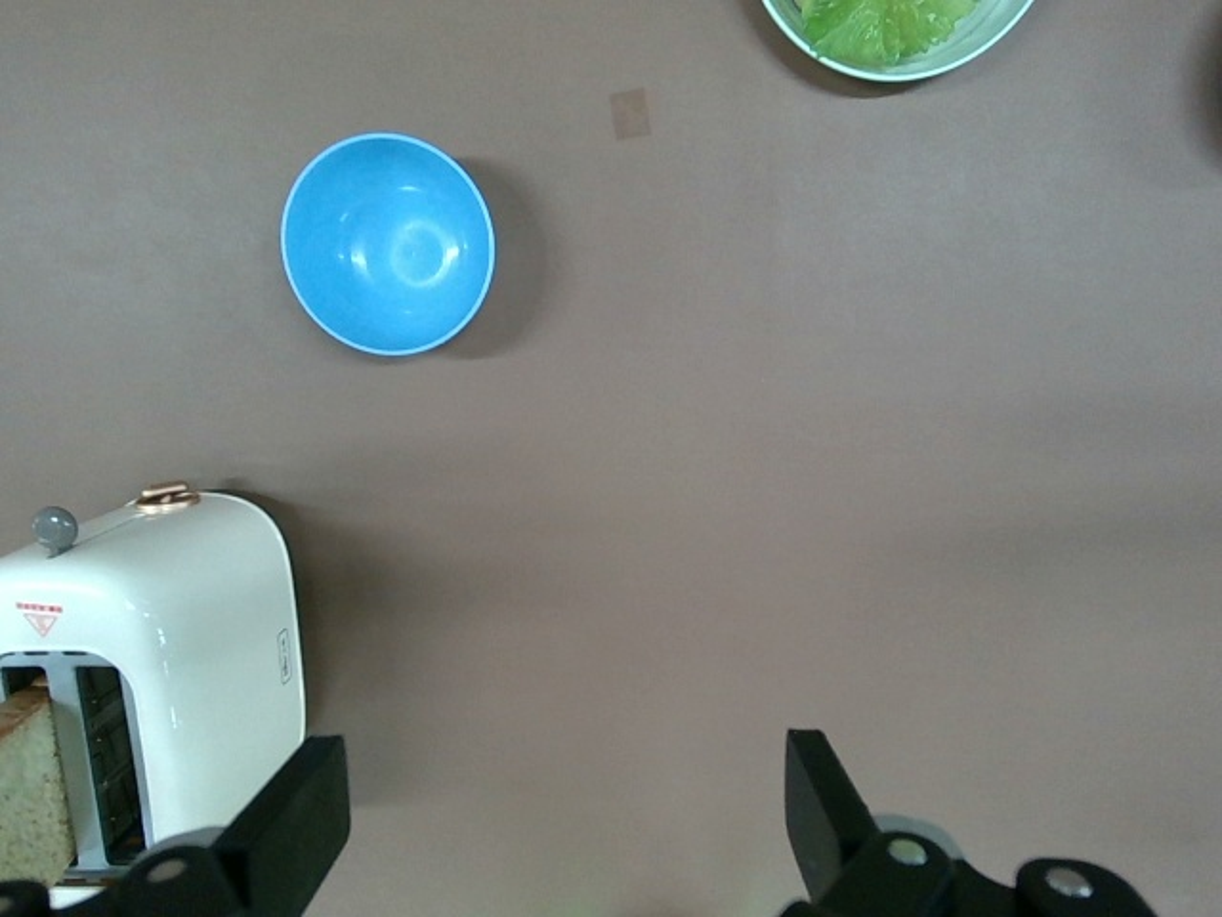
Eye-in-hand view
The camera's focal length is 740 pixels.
Prompt: So in this shot, is the blue bowl at (388, 243) right or left of the white toaster?
Response: right

Prompt: To place the blue bowl at (388, 243) at the white toaster, would a person move it down or up in the picture?
Response: down

Prompt: Is the blue bowl at (388, 243) thinner than 0.071 m across? True or false?
Response: false

